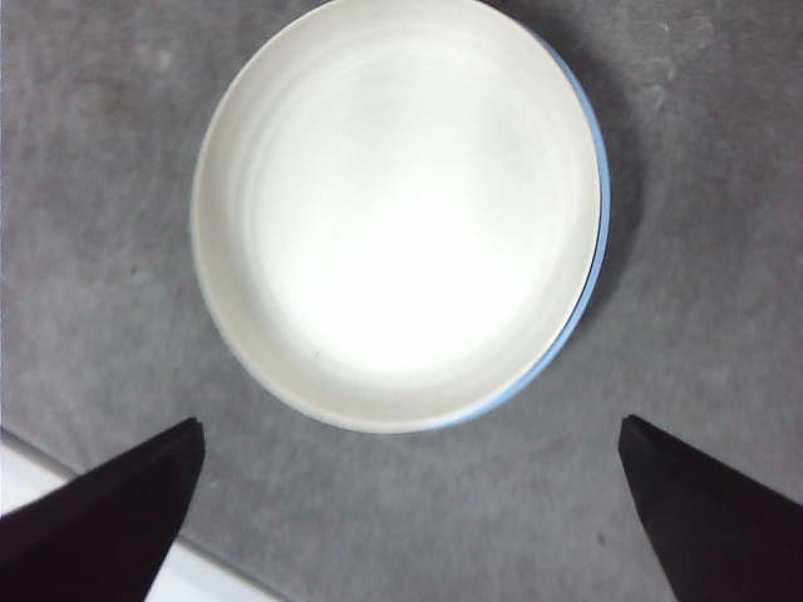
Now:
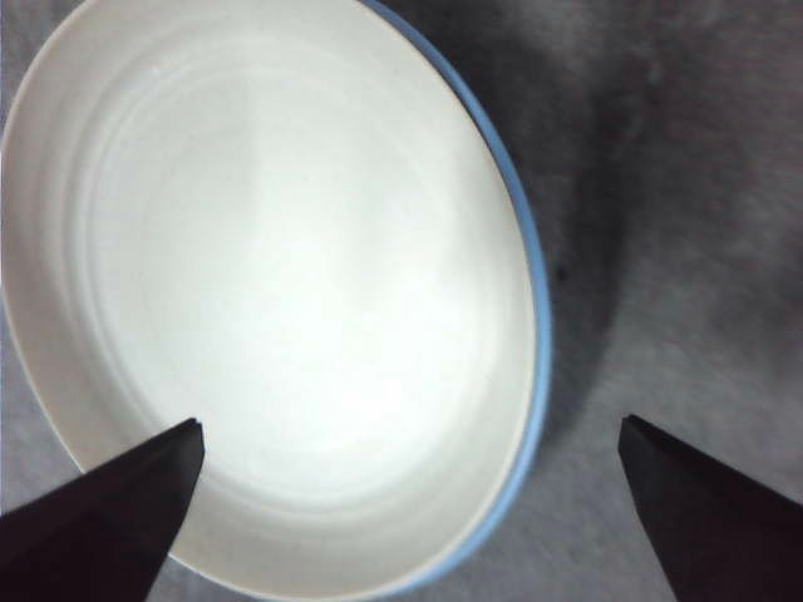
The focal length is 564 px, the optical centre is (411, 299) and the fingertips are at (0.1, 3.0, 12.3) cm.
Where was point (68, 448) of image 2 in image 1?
[219, 314]
